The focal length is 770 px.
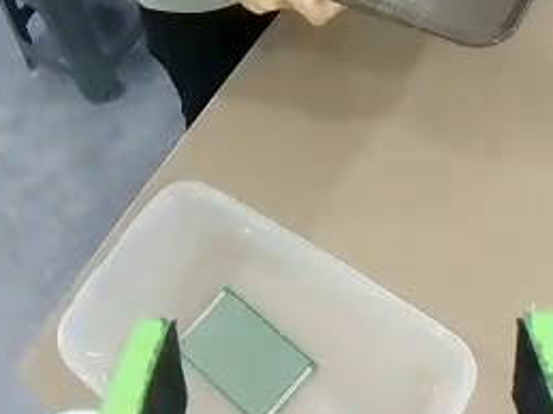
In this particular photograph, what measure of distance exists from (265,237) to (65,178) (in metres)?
1.28

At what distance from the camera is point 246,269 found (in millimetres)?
766

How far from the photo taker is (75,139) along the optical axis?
6.201 feet

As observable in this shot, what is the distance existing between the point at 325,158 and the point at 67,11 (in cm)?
104.0

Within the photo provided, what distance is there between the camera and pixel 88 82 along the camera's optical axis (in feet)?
6.03

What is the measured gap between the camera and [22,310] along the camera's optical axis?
1.73 m

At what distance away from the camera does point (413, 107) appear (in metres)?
0.81

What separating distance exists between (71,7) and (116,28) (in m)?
0.24

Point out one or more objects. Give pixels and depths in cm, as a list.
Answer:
- box [306, 252]: 65.8 cm

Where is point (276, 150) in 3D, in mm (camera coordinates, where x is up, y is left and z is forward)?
(59, 0, 814)

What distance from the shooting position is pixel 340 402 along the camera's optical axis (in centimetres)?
70.8

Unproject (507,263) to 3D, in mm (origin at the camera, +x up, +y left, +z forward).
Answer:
(-59, -225, 735)

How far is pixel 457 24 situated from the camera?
24.25 inches

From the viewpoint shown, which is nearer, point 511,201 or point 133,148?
point 511,201

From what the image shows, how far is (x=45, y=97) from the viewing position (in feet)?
6.41

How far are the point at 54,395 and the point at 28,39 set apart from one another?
138.6 cm

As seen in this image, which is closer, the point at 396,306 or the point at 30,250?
the point at 396,306

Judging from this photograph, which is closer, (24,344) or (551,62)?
(551,62)
